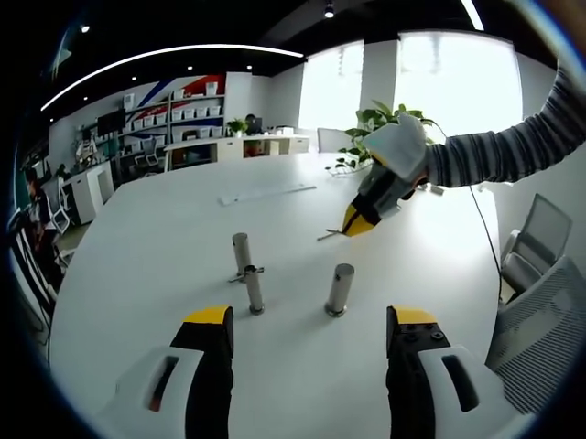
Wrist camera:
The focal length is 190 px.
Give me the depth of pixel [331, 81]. 298.9 cm
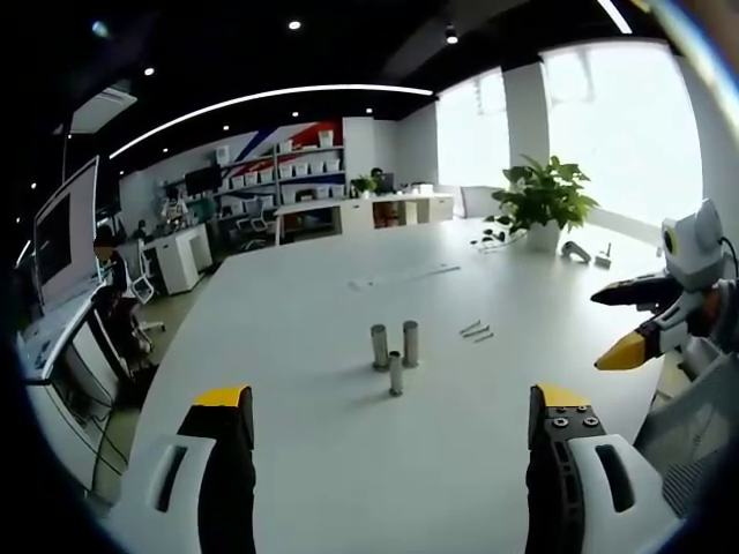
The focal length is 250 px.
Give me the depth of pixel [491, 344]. 34.8 cm
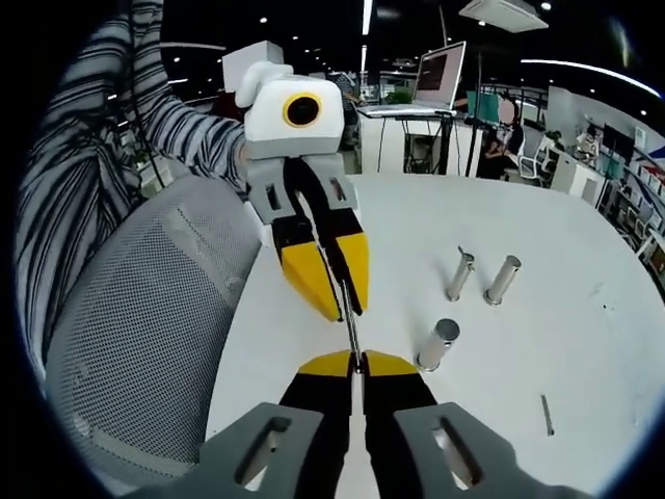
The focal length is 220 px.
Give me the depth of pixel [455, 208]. 39.4 cm
